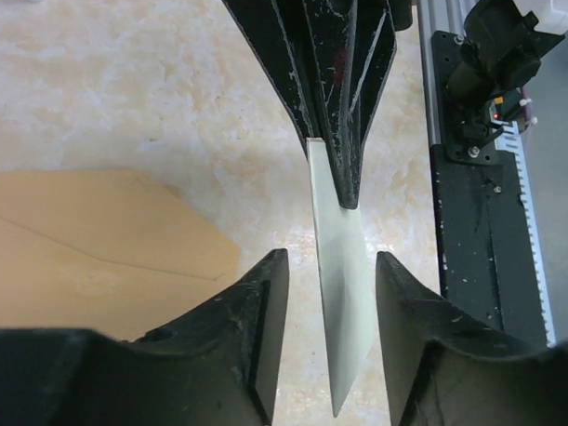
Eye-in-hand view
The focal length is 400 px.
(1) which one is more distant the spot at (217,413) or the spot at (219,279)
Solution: the spot at (219,279)
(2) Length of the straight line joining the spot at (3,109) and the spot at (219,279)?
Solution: about 25.2 cm
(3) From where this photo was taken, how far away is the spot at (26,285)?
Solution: about 34.6 cm
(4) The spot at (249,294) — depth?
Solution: about 9.9 cm
